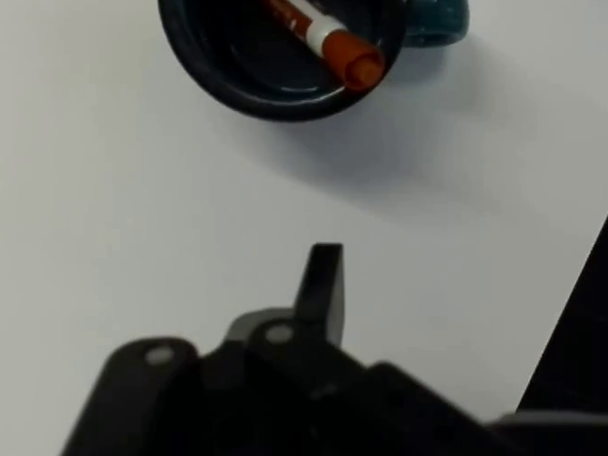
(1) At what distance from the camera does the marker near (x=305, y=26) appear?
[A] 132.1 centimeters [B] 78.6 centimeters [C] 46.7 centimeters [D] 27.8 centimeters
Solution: [D] 27.8 centimeters
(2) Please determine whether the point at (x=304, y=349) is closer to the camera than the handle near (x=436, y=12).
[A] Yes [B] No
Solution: [A] Yes
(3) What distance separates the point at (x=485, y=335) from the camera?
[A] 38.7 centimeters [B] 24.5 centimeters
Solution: [A] 38.7 centimeters
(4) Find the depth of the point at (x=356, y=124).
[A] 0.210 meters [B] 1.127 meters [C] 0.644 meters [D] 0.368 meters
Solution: [D] 0.368 meters
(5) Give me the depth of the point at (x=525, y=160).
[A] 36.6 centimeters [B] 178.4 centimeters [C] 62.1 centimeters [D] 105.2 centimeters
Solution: [A] 36.6 centimeters
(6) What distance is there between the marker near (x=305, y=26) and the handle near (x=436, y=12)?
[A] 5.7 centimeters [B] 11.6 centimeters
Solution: [A] 5.7 centimeters
